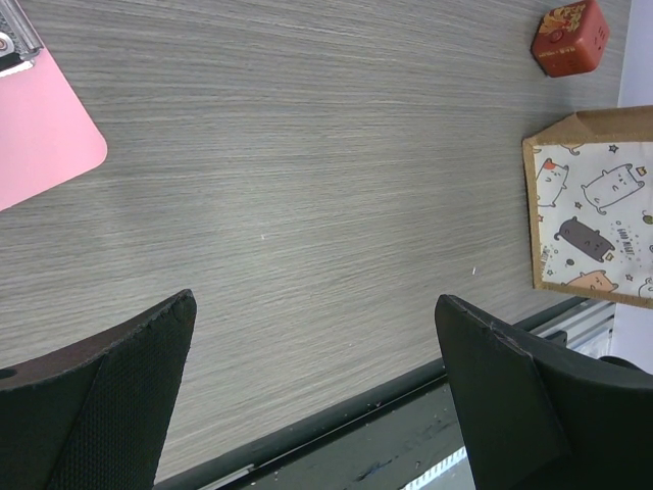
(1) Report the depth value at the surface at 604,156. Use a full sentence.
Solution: Along the camera's viewing axis, the surface at 604,156 is 437 mm out.
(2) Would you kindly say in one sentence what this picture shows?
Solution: It shows a grey wood-grain table seen from above between two dark gripper fingers, with a few objects near its edges.
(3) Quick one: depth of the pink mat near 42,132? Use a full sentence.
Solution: The camera is separated from the pink mat near 42,132 by 221 mm.
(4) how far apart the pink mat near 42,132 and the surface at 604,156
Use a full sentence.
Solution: The 3D distance between the pink mat near 42,132 and the surface at 604,156 comes to 514 mm.
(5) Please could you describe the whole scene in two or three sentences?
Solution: A grey wood-grain surface fills most of the view, with a pink clipboard-like item with a metal clip at the upper left. On the right are a small reddish block-shaped object and a brown-edged box or tray with cartoon animal drawings. Two dark gripper fingers reach in from the bottom, and the table's edge is visible between them.
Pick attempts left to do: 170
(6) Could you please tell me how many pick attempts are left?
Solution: 170 pick attempts
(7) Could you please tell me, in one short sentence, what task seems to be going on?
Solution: The open gripper is above a mostly clear tabletop and isn't holding anything, so no particular task is evident yet.
